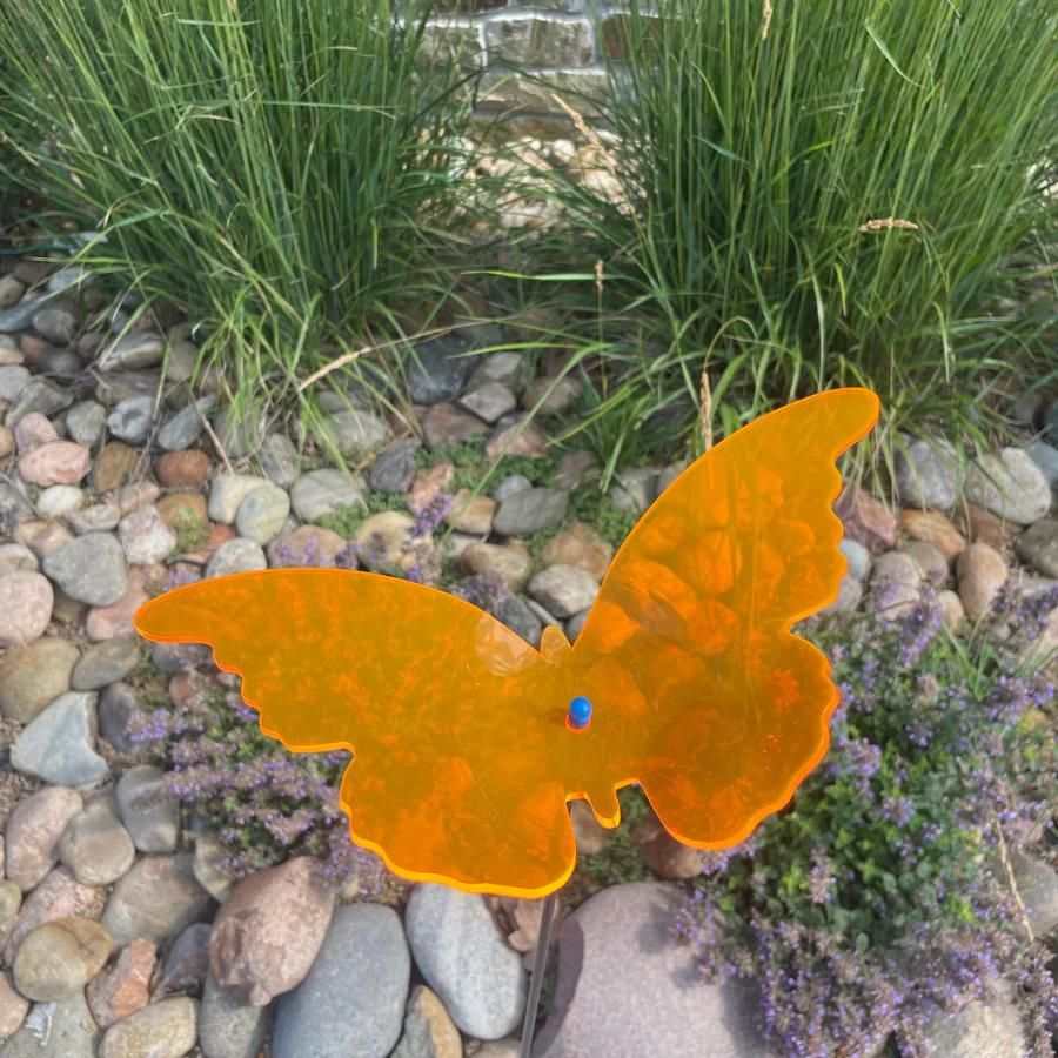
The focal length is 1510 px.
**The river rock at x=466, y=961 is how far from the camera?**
Seen from the camera, the river rock at x=466, y=961 lies at a depth of 0.683 m.

